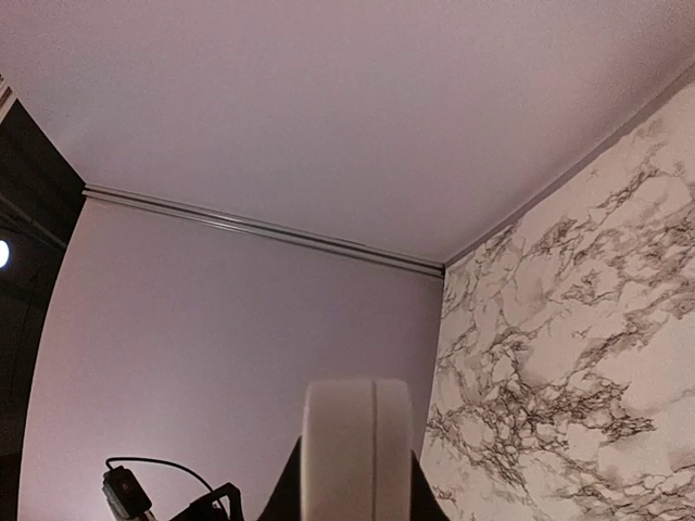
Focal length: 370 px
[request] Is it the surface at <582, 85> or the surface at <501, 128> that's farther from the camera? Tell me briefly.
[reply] Looks like the surface at <501, 128>.
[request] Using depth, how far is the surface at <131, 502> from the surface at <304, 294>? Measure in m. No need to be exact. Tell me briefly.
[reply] They're about 0.62 m apart.
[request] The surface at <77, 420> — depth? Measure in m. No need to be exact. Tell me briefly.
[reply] 0.67 m, roughly.
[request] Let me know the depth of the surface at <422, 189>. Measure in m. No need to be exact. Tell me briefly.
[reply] Approximately 0.62 m.
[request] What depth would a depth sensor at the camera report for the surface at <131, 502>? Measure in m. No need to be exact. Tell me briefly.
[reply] The camera is 0.28 m from the surface at <131, 502>.
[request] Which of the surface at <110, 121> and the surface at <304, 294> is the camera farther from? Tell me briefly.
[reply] The surface at <304, 294>, by depth.
